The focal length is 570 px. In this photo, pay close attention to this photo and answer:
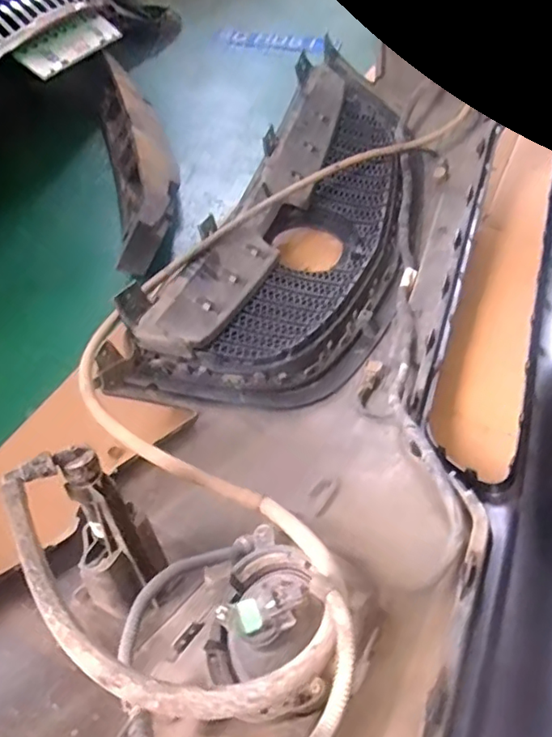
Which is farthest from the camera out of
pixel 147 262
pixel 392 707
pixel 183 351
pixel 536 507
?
pixel 147 262

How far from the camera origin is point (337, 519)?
25.48 inches

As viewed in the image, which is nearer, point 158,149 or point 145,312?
point 145,312

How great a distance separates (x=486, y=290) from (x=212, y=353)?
53.4 centimetres

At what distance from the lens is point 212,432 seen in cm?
73.5

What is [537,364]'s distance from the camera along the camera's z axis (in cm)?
81.1

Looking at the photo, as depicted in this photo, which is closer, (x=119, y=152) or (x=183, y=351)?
(x=183, y=351)

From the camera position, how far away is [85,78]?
132.7 centimetres

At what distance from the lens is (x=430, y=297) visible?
3.122 feet

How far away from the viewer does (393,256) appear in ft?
3.413

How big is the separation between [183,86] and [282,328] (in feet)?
3.462

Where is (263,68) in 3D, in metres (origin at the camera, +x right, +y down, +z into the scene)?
(-0.037, -0.887, 1.677)

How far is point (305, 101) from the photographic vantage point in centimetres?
115.6

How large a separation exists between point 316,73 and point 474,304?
1.951 feet

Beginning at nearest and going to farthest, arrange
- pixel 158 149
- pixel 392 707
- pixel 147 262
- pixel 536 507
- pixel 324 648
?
pixel 324 648
pixel 392 707
pixel 536 507
pixel 147 262
pixel 158 149

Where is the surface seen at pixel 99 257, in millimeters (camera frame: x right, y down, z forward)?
(-350, -221, 1127)

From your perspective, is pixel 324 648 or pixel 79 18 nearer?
pixel 324 648

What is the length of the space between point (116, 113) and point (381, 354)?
89.4 centimetres

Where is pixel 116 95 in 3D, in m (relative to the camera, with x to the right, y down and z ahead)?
(-0.365, -0.624, 1.299)

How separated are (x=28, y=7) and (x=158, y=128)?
412 mm

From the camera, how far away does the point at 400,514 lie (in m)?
0.653

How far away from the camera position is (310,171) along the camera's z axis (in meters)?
1.091

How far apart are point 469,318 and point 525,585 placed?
1.780 ft
